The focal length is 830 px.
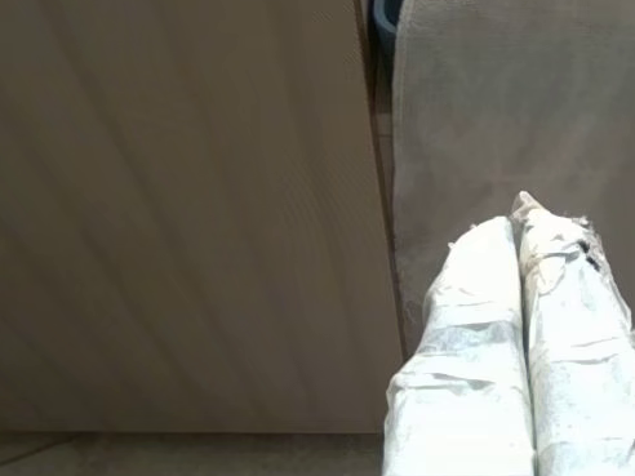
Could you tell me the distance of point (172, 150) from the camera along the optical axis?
404 millimetres

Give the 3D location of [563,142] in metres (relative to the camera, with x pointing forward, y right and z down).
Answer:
(0.385, 0.117, -0.046)

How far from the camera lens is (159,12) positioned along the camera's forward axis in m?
0.336

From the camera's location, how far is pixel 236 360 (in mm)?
587

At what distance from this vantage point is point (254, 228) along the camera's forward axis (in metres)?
0.451

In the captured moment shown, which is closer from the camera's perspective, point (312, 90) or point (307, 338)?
point (312, 90)

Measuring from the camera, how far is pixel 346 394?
617 mm

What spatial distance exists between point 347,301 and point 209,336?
0.355 ft

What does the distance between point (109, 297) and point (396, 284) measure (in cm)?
17.7

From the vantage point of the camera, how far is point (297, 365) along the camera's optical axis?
58.6cm

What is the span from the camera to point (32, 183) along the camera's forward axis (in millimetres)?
440

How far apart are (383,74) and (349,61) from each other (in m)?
0.030

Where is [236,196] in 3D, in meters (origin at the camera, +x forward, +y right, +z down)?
(0.429, -0.039, -0.020)

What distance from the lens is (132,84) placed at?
0.371 metres

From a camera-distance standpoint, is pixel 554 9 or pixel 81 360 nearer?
pixel 554 9

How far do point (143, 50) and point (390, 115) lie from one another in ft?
0.359

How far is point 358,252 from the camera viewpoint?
0.459m

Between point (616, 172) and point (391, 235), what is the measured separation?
0.125 meters

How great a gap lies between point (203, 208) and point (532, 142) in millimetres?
171

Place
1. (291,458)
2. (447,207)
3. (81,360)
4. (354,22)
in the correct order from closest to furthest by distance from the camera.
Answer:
(354,22)
(447,207)
(81,360)
(291,458)

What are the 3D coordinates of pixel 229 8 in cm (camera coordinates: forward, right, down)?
(33.0, -3.2, -8.7)

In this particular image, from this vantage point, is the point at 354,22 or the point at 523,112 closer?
the point at 354,22

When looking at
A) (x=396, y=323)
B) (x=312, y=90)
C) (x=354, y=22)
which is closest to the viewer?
(x=354, y=22)
